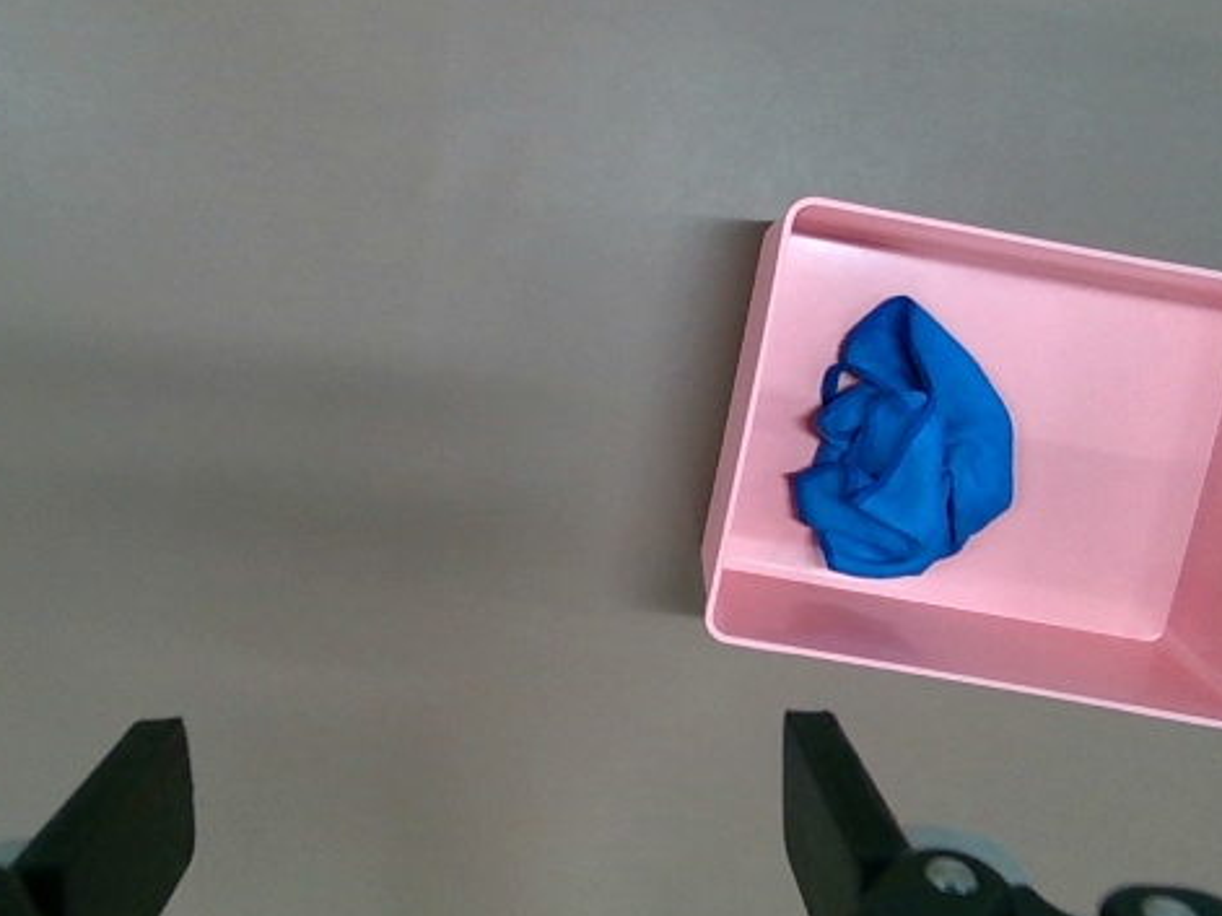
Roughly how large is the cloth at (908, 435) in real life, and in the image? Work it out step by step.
Physical span ≈ 13.5 cm
Endpoints: (808, 520), (981, 374)
Span in pixels = √((981 - 808)² + (520 - 374)²) = 226 px
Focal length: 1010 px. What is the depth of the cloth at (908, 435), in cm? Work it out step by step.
Depth = focal length × physical span / span in pixels = 1010 × 13.5 / 226 = 60.3 cm
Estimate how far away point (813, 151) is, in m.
0.611
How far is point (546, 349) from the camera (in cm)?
62.9
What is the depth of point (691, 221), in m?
0.618
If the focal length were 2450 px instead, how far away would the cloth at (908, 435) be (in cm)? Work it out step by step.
Depth = focal length × physical span / span in pixels = 2450 × 13.5 / 226 = 146.3 cm
